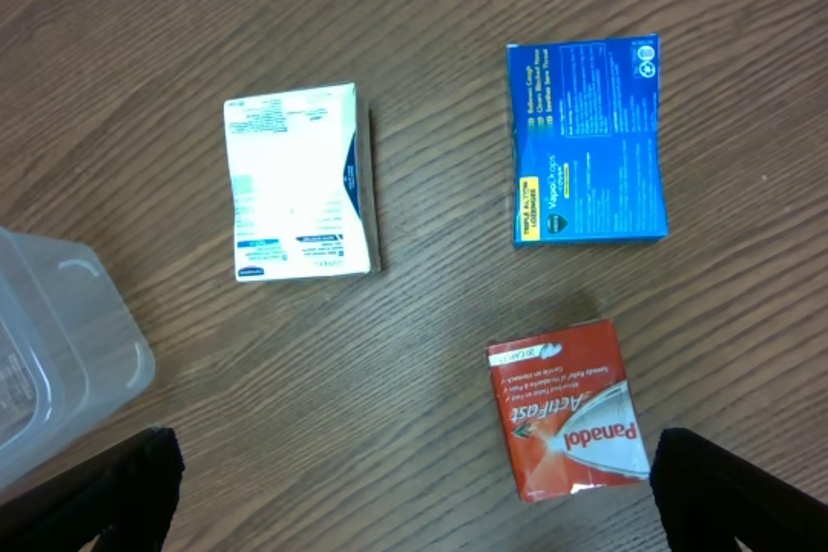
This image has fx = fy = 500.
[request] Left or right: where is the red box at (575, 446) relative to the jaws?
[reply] right
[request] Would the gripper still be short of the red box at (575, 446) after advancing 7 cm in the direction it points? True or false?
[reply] true
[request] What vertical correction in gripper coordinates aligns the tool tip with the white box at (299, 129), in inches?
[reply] 1.1 up
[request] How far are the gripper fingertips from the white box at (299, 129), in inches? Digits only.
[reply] 9.2
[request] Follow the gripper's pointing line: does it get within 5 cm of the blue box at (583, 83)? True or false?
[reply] false
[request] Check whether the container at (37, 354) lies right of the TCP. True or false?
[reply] false
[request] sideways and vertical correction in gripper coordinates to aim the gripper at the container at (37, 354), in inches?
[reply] 7.0 to the left, 2.4 down
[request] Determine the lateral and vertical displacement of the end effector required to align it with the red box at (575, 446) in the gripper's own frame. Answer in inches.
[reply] 3.5 to the right, 4.9 down
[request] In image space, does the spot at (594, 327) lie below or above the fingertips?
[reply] above
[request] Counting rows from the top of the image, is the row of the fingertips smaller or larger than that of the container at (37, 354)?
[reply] larger
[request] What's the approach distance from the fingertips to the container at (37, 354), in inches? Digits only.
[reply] 4.9
